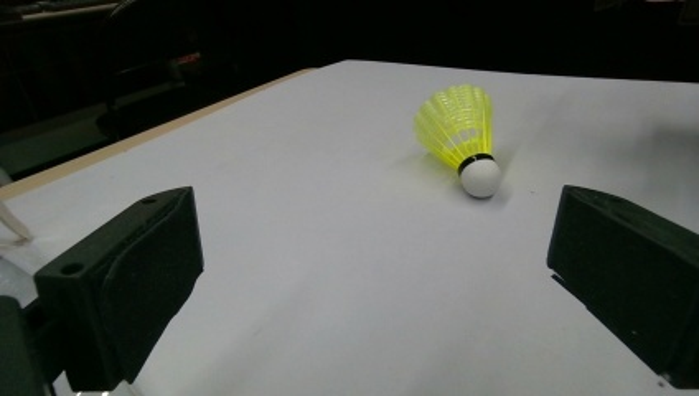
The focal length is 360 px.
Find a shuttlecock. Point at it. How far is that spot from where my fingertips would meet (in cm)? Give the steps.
Where the fingertips would meet: pixel (379, 221), depth ≈ 11.4 cm
Shuttlecock: pixel (452, 117), depth ≈ 26.3 cm
Forward = object depth − fingertip depth = 26.3 − 11.4 = 14.9 cm
Right of the fingertips ≈ 6.6 cm
Down from the fingertips ≈ -6.6 cm
Straight-line distance = √(forward² + right² + down²) = √(14.9² + 6.6² + (-6.6)²) = 17.6 cm
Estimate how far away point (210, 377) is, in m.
0.159
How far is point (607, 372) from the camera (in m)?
0.146
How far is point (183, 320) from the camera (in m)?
0.186
